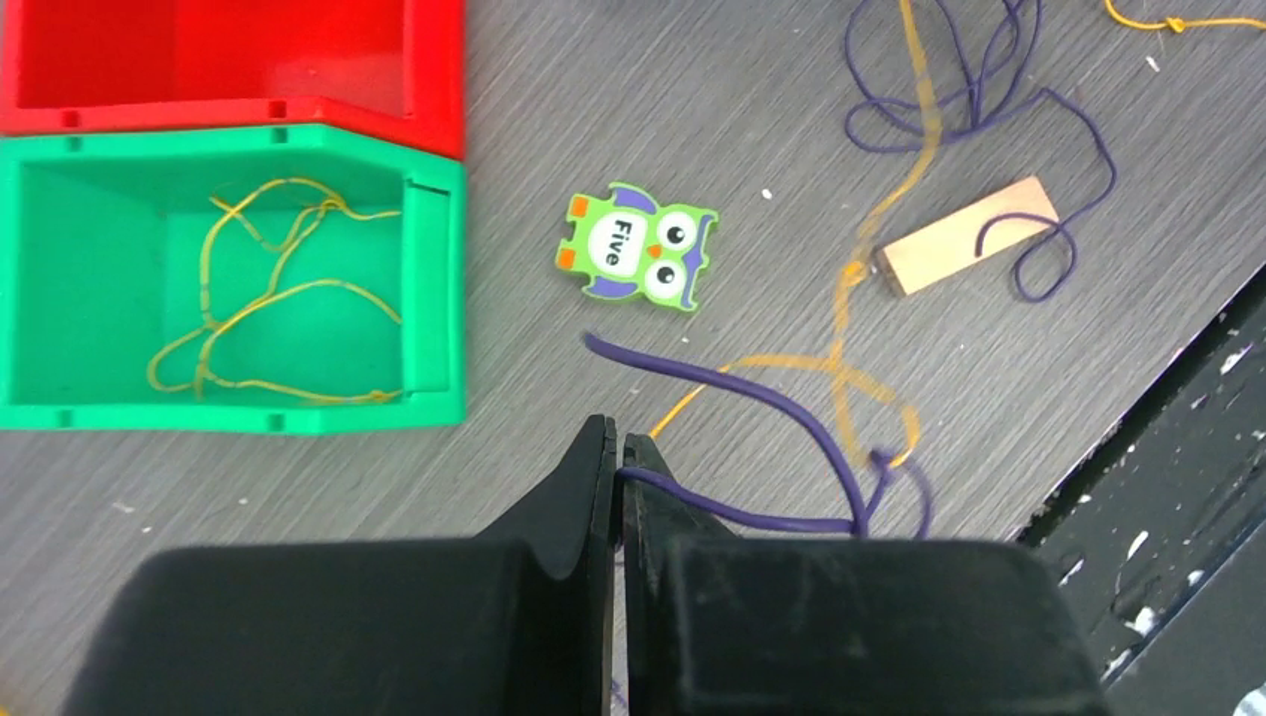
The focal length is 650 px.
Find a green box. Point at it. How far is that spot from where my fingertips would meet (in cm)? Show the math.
Where the fingertips would meet: pixel (619, 439), depth ≈ 14.9 cm
Green box: pixel (108, 209), depth ≈ 29.9 cm
Ahead = object depth - fingertip depth = 29.9 - 14.9 = 15.0 cm
Right of the fingertips ≈ -24.3 cm
Down from the fingertips ≈ -8.9 cm
Distance = √(ahead² + right² + down²) = √(15.0² + (-24.3)² + (-8.9)²) = 29.9 cm
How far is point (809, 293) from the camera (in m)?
0.307
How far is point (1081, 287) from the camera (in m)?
0.296
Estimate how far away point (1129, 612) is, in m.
0.287
